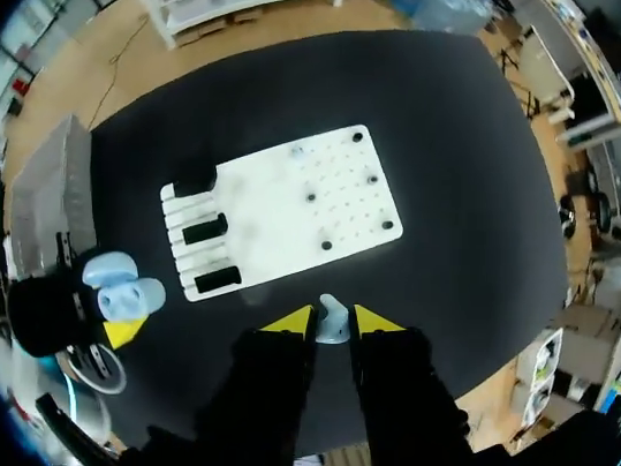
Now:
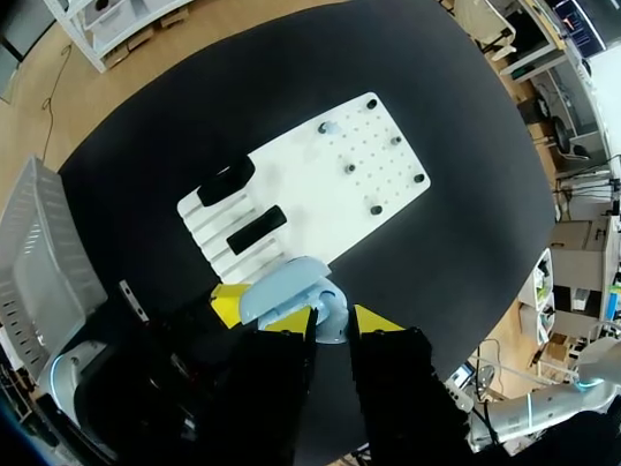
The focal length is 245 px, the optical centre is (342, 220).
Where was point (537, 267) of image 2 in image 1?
[543, 346]
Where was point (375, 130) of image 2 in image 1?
[352, 165]
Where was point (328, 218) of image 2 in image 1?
[277, 240]
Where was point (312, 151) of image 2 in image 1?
[281, 172]
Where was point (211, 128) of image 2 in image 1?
[205, 132]
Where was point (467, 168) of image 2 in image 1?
[457, 227]
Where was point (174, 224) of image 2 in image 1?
[155, 204]
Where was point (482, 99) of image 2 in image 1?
[502, 154]
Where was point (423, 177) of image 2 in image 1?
[392, 224]
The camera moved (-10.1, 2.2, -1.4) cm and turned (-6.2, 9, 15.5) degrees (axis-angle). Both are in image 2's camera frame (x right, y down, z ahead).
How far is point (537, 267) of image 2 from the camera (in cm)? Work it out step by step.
Match in image 1: (543, 346)
Lens distortion: too large to triangulate
Estimated depth ≈ 124.1 cm
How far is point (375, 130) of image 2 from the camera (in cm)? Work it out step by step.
Match in image 1: (352, 165)
Lens distortion: small
Corrected for the turn = (352, 165) rotated by (6.2, -9, -15.5) degrees = (294, 140)
Disparity in x = 294 - 375 = -81 px
Pixels from centre = 294 - 342 = -48 px
Depth = (focal length * move right - pixels from centre * move ahead) / disparity = (245 * (-10.1) - (-48) * (-1.4)) / (-81) = (-2474.5 - 67.2) / (-81) = -2541.7 / (-81) = 31.4 cm
